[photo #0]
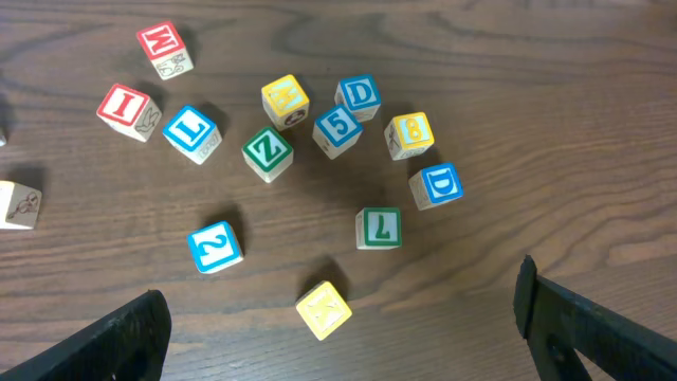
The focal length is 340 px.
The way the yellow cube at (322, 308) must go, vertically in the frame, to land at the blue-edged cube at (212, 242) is up.
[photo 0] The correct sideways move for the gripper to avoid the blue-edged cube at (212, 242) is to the right.
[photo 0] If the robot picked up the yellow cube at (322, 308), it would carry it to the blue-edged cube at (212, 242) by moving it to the left in the frame.
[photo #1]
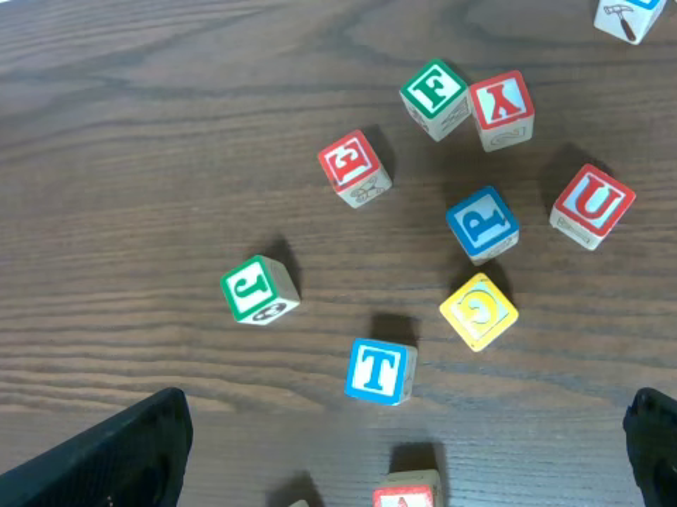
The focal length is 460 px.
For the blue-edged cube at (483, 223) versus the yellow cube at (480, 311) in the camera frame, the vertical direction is up.
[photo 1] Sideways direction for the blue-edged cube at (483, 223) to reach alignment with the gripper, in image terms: left.
